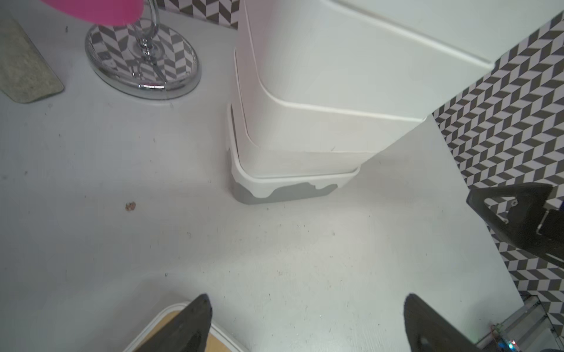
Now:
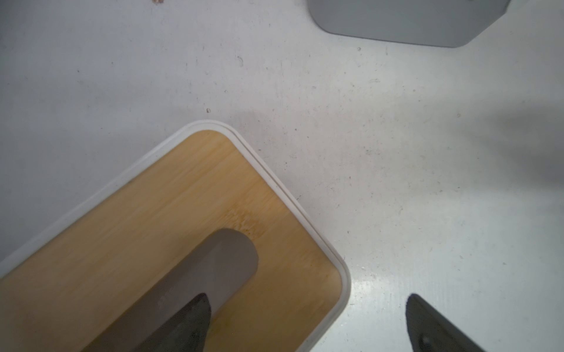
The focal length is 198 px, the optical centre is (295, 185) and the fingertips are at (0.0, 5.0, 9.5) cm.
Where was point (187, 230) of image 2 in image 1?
out of view
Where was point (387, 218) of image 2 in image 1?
[298, 316]
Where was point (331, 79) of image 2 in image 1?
[251, 232]
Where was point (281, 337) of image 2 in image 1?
out of view
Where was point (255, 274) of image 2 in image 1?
out of view
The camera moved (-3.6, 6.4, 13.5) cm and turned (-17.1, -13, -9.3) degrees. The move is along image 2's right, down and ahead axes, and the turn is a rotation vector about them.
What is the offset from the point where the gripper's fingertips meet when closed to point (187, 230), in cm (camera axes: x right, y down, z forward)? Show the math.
In image 1: out of view, so can't triangulate
Depth ≈ 11.7 cm
Right of the camera ≈ -6.5 cm
Down from the camera ≈ 2.5 cm
Offset = (right, down, depth) - fingertips = (-6.5, 2.5, 11.7) - (0.0, 5.0, 9.5) = (-6.5, -2.5, 2.2) cm
Between the fingers? no
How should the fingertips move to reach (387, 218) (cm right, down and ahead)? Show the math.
In image 1: (298, 316)
Lens distortion: small
Corrected for the turn = (298, 316) rotated by (17.1, 13, 9.3) degrees = (326, 247)
Parallax in x = 326 - 387 = -61 px
Pixels from centre = 326 - 295 = 31 px
Depth = (focal length · move right - pixels from centre · move ahead) / parallax = (198 · (-3.6) - 31 · 13.5) / (-61) = (-712.8 - 418.5) / (-61) = -1131.3 / (-61) = 18.5 cm
Right of the camera ≈ 8.5 cm
Down from the camera ≈ 2.9 cm
Offset = (right, down, depth) - fingertips = (8.5, 2.9, 18.5) - (0.0, 5.0, 9.5) = (8.5, -2.1, 9.0) cm
Between the fingers? no
